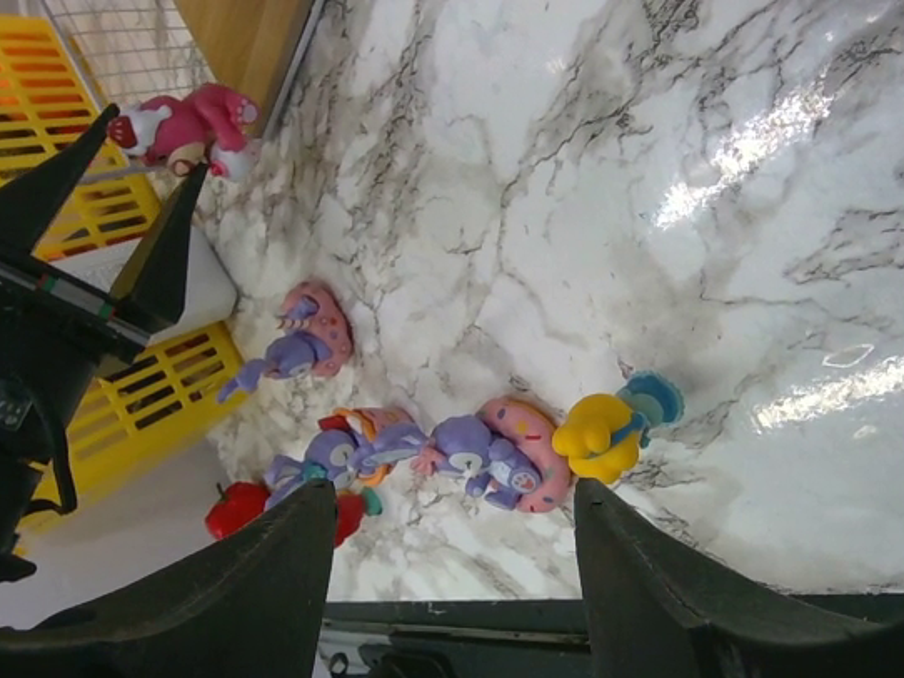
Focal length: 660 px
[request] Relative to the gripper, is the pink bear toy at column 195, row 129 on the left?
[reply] yes
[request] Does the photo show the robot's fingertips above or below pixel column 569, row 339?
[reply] The robot's fingertips appear below pixel column 569, row 339 in the photo.
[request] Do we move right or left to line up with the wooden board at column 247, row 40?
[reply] Confirmed: left.
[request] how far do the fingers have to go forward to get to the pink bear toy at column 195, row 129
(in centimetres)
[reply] 20.9 cm from the fingertips.
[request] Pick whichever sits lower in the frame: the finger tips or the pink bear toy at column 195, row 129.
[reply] The finger tips are lower in the frame.
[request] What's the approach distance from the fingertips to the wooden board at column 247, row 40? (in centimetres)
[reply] The wooden board at column 247, row 40 is 29.6 cm ahead.
